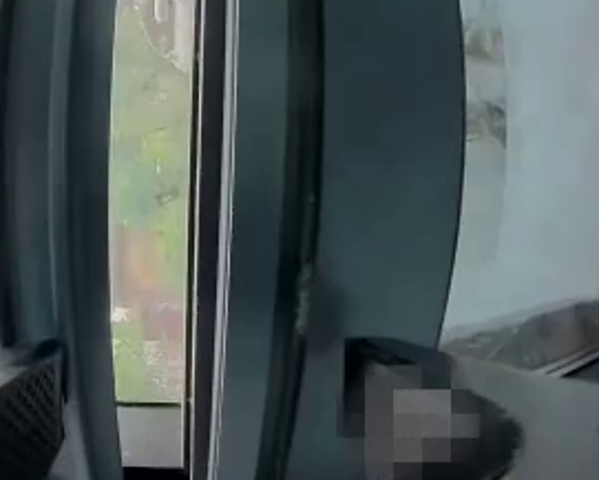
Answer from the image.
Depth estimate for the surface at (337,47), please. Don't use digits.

Eight centimetres

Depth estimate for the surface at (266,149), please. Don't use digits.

Eight centimetres

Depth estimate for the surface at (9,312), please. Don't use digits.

Six centimetres

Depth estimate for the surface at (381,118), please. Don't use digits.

Nine centimetres

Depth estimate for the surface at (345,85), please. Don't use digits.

Nine centimetres

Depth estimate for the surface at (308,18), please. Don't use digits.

Eight centimetres

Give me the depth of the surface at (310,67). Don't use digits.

Eight centimetres

